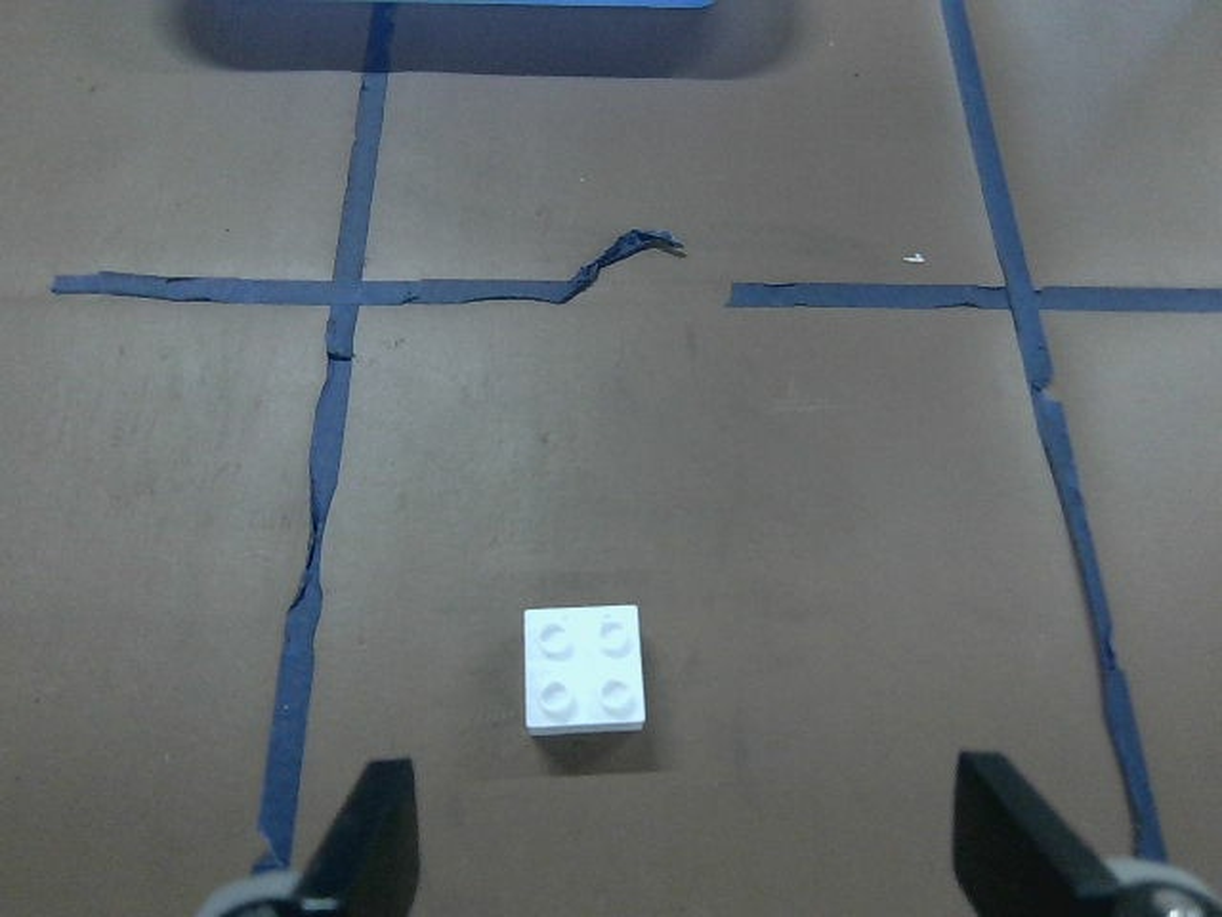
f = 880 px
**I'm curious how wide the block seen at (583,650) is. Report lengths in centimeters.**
Approximately 3.1 centimeters.

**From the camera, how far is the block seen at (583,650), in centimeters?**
Roughly 24.1 centimeters from the viewpoint.

